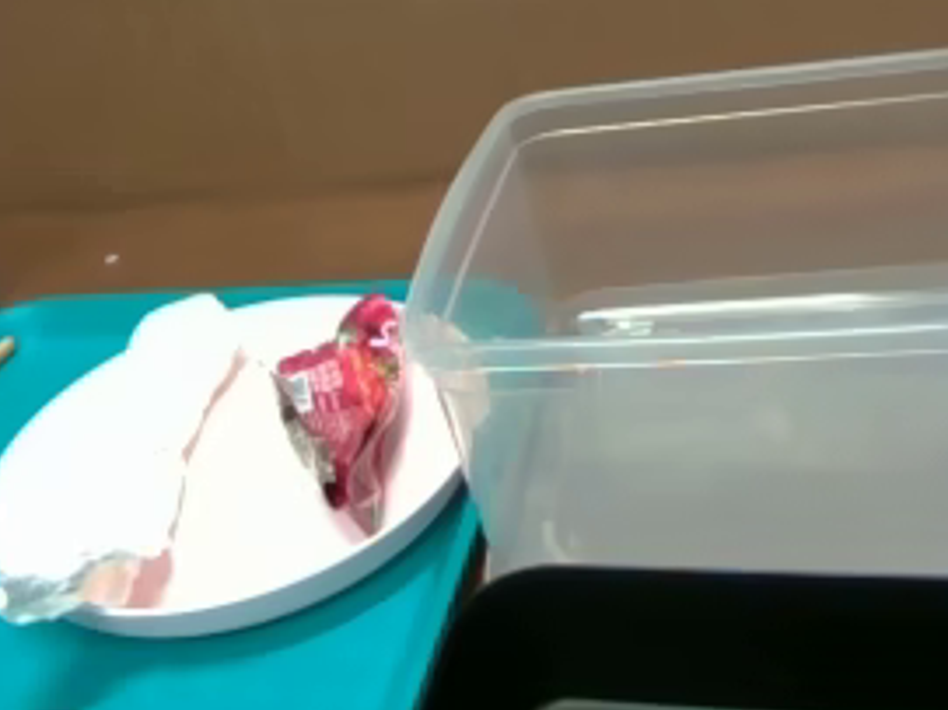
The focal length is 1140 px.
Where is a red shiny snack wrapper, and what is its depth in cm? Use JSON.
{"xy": [344, 375], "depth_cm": 44.3}
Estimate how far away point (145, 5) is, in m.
0.660
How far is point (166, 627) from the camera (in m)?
0.347
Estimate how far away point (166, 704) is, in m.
0.334
